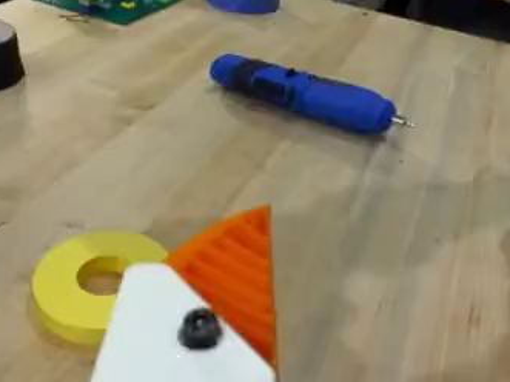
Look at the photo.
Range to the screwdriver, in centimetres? 58.6 cm
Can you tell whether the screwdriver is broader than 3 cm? yes
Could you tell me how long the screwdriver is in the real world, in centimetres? 22.7 cm
